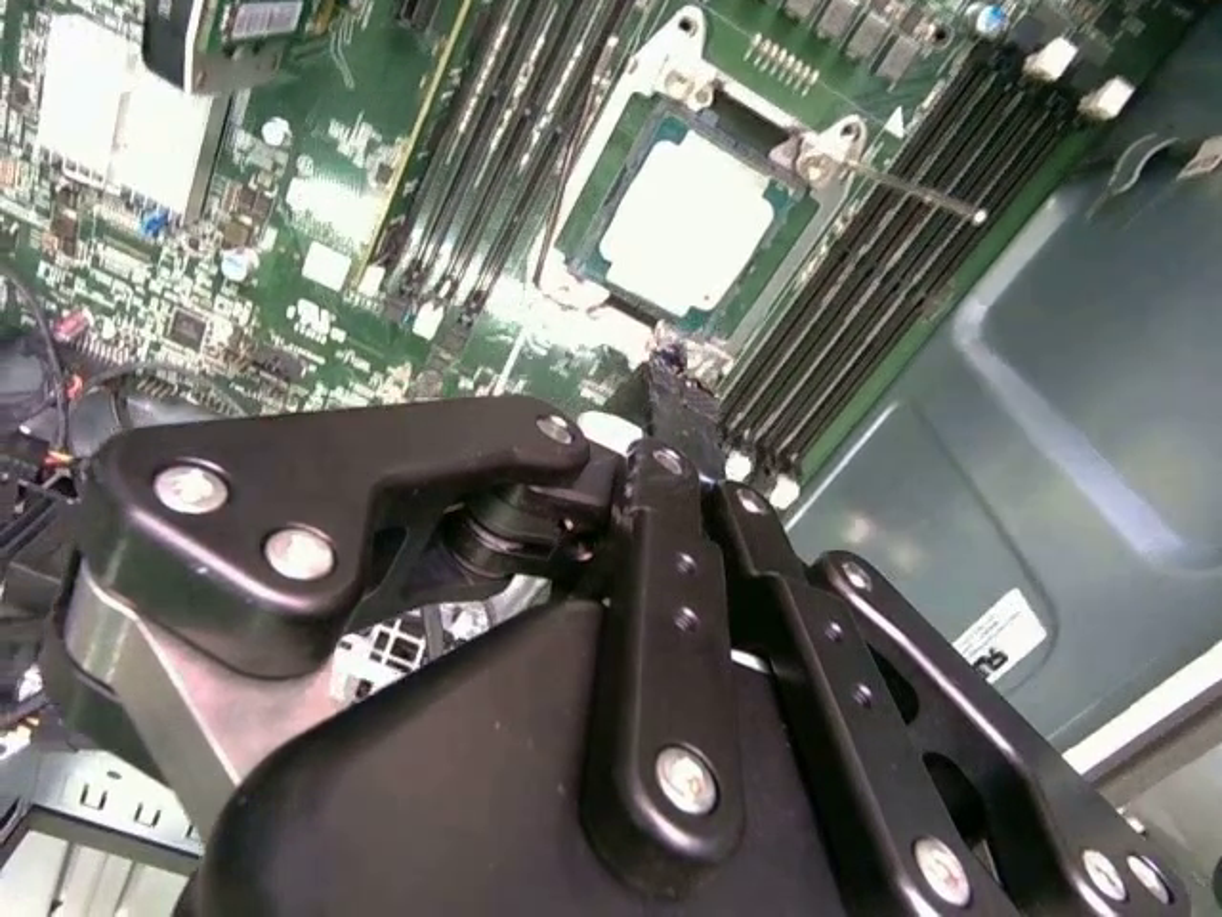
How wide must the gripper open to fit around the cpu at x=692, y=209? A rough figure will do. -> 4cm.
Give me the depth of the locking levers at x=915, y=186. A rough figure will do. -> 23cm.
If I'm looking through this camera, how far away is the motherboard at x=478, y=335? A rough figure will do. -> 26cm.
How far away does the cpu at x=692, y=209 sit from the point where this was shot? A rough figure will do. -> 23cm.
